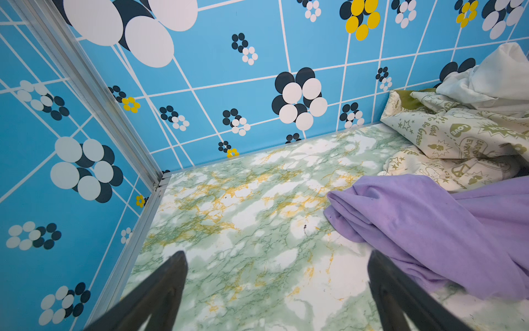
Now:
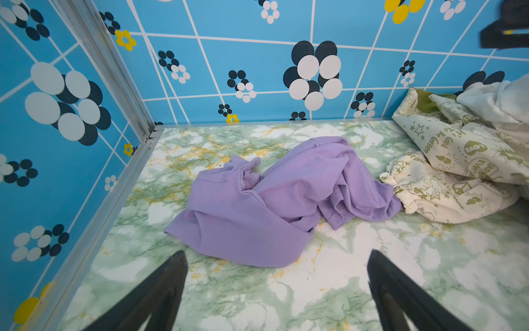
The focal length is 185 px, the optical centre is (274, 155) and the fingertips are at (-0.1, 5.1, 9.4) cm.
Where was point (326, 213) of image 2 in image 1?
[333, 222]
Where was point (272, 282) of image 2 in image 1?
[290, 300]
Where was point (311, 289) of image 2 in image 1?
[329, 300]
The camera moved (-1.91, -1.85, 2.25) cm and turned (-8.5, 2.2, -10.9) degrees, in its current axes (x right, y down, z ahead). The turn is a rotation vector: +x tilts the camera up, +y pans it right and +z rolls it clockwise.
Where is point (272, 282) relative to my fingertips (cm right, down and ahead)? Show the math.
In image 1: (290, 300)
Lens distortion: small
Corrected for the turn = (290, 300) rotated by (8.5, -2.2, 10.9) degrees = (259, 260)
Shift in y = 260 - 282 = -22 px
Pixels from centre = 260 - 155 = 105 px
Depth = (focal length · move down - pixels from centre · move ahead) / shift = (185 · (-1.85) - 105 · 2.25) / (-22) = (-342.25 - 236.25) / (-22) = -578.5 / (-22) = 26.3 cm
Right of the camera ≈ -0.3 cm
Down from the camera ≈ 16.9 cm
Offset = (right, down, depth) - fingertips = (-0.3, 16.9, 26.3) - (-0.1, 5.1, 9.4) = (-0.2, 11.8, 16.9) cm
Between the fingers? no
